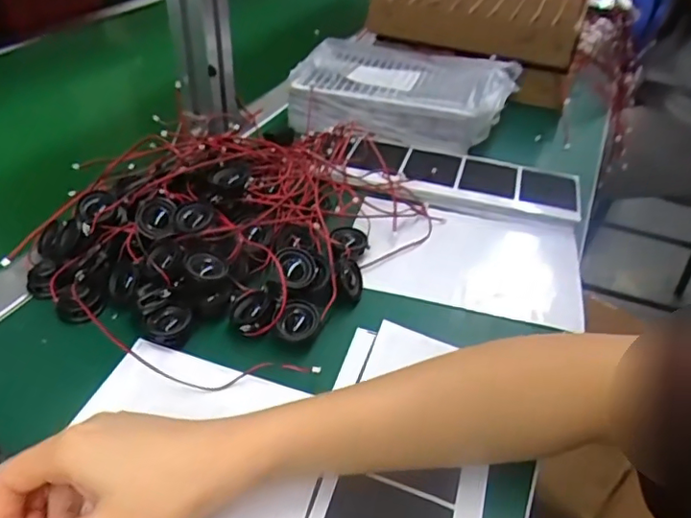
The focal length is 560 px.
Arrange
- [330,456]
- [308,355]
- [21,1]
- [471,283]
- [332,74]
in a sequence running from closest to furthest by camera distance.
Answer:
[330,456]
[308,355]
[471,283]
[332,74]
[21,1]

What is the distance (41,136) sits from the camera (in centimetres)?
86.2

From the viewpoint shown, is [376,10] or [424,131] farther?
[376,10]

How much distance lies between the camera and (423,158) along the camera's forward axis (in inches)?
22.93

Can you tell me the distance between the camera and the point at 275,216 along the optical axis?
0.419 meters

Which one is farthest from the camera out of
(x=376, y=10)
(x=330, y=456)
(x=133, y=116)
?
(x=133, y=116)

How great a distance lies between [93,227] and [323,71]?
0.305 metres

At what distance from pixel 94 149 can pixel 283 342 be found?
0.767m

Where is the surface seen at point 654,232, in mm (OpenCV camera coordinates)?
(786, -67, 1476)

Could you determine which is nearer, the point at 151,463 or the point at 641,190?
the point at 151,463

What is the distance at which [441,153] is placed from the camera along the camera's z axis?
1.868ft

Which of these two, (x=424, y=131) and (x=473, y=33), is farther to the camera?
(x=473, y=33)

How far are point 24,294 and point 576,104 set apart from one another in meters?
0.676

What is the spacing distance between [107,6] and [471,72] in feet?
2.196

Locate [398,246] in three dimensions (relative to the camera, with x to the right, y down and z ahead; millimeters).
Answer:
(42, -10, 453)

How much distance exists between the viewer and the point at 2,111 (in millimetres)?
800

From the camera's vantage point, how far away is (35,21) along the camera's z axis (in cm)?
85.6

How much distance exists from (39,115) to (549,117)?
745 millimetres

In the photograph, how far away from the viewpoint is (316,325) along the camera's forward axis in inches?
14.55

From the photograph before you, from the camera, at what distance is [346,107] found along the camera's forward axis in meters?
0.564

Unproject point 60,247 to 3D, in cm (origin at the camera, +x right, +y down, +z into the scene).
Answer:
(-20.4, -0.8, 39.3)

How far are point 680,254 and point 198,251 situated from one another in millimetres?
1529

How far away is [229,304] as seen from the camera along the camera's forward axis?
381 millimetres
